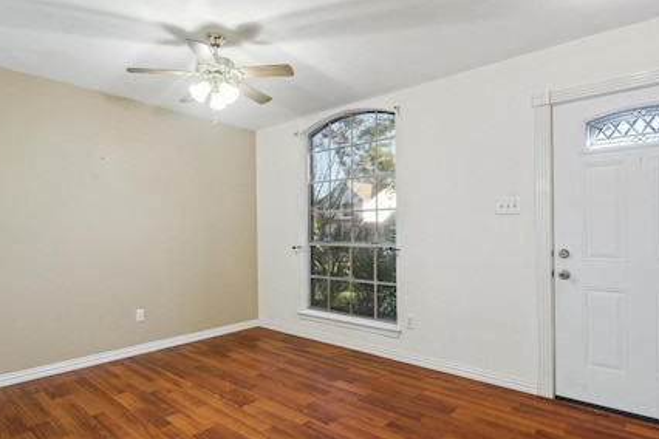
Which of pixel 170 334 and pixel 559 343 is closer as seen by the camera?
pixel 559 343

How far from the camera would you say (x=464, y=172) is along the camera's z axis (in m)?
3.30

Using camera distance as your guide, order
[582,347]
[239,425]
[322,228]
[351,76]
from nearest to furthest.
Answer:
[239,425], [582,347], [351,76], [322,228]

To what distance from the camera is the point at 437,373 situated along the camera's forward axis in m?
3.31

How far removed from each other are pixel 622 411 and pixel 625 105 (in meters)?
2.00

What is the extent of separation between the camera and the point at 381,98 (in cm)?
379

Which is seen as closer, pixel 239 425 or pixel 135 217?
pixel 239 425

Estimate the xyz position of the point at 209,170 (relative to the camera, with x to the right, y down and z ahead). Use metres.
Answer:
(-1.40, -0.56, 4.32)

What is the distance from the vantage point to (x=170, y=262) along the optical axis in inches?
155

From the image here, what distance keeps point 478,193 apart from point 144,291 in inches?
127

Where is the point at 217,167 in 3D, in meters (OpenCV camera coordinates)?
(-1.34, -0.60, 4.40)

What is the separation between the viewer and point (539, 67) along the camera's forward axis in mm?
2973

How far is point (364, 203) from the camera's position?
4.08 metres

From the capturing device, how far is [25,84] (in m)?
2.97

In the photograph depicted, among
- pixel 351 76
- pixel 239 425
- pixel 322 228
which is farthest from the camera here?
pixel 322 228

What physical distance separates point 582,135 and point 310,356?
2836mm

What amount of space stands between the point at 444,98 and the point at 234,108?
2.06 metres

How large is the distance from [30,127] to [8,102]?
224mm

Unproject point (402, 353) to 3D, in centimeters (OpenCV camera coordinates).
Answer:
(66, 124, 359)

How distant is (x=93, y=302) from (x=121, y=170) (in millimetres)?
1264

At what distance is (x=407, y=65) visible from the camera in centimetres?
314

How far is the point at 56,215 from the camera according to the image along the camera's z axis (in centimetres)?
313
